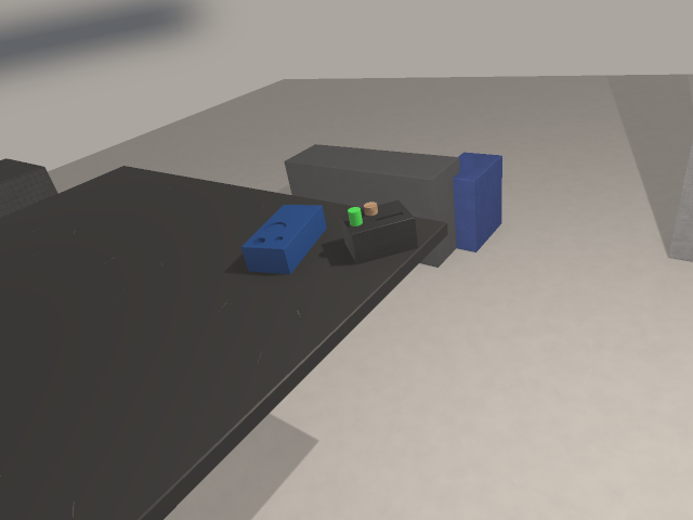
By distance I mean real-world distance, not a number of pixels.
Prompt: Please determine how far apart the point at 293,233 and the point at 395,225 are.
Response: 19.0 cm

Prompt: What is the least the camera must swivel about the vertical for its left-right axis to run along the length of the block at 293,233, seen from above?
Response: 69°

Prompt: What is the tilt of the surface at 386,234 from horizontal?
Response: 90°

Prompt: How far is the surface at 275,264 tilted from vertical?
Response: 0°

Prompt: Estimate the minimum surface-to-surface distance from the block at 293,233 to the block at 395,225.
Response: 6.4 cm

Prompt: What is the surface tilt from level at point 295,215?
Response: 0°

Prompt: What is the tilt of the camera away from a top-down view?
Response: 59°

